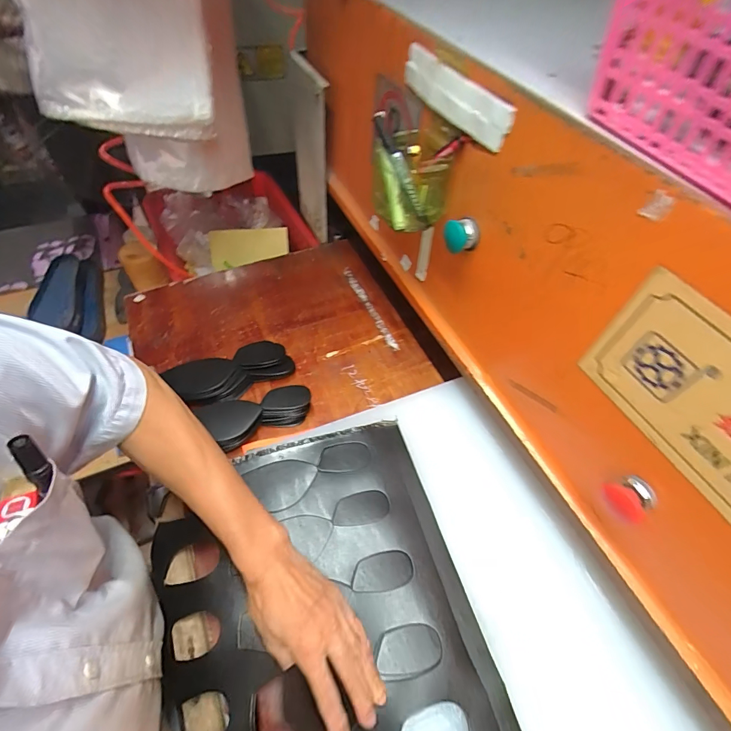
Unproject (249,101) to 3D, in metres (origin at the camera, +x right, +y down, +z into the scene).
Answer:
(-0.344, -0.784, 1.143)

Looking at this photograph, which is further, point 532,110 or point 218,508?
point 218,508

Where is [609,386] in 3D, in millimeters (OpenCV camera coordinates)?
(224, 20, 354)

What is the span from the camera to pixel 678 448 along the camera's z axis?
30.8 centimetres

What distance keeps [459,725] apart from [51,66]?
84.2 centimetres

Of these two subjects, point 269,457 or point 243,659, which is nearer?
point 243,659

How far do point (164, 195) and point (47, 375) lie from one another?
1.006 meters

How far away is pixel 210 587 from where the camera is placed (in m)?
0.438

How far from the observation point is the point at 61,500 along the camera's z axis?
274 millimetres

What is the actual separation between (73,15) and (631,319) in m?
0.670

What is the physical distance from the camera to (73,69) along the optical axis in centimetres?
46.4

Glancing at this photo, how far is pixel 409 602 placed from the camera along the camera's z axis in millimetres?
427

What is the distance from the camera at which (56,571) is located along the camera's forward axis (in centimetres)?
27.9

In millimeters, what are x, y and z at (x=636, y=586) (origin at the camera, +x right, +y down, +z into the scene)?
(273, 223, 389)

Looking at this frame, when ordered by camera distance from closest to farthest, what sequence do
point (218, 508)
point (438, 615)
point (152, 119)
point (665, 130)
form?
point (665, 130) → point (218, 508) → point (438, 615) → point (152, 119)

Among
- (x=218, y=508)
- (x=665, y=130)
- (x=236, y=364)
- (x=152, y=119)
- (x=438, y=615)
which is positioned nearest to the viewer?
(x=665, y=130)

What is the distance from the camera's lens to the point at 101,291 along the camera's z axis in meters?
1.060

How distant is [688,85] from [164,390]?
1.604 ft

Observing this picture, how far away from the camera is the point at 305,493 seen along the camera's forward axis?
498mm

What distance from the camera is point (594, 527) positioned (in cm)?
41.7

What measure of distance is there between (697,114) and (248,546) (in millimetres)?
497

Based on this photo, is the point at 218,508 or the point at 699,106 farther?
the point at 218,508

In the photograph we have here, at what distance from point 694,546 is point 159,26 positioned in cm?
80.5
